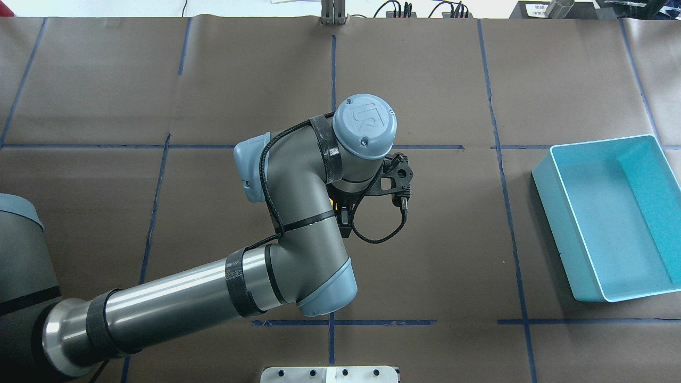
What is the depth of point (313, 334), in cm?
74.6
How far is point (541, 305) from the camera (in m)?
0.773
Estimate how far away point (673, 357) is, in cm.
73.9
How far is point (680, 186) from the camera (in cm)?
76.2
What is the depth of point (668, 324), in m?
0.763
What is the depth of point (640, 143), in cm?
82.6
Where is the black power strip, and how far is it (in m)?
(460, 12), 1.127 m
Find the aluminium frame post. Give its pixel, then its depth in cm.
(332, 11), 98.8 cm
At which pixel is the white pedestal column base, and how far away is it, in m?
(361, 374), 0.710 m
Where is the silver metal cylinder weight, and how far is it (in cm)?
(557, 9), 107.9 cm
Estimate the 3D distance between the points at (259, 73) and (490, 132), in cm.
60.5
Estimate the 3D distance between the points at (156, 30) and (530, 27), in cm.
103.1
